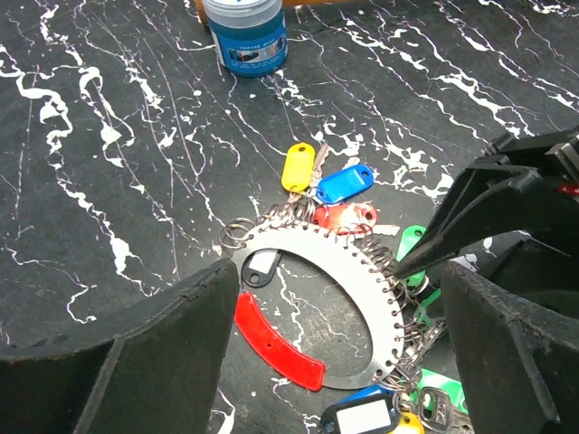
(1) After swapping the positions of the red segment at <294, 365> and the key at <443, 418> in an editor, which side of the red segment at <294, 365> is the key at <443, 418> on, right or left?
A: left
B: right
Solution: A: left
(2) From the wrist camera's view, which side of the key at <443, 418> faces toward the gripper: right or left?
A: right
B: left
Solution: B: left
